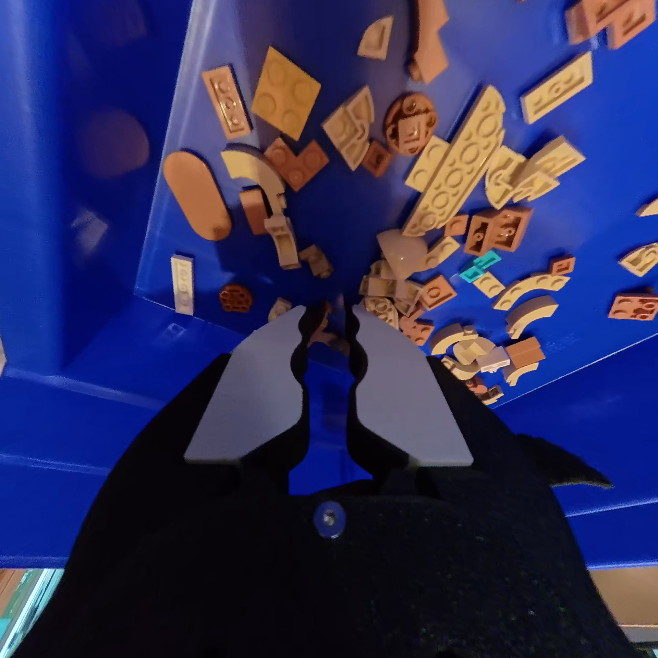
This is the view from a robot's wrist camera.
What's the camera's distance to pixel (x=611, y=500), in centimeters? 15.6 cm
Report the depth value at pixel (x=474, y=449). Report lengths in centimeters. 6.6 cm
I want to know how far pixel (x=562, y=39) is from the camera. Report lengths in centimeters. 7.6 cm
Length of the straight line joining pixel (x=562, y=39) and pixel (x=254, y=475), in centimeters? 13.8 cm
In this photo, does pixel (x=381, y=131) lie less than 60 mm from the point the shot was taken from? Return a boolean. False
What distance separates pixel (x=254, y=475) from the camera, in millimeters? 59 mm
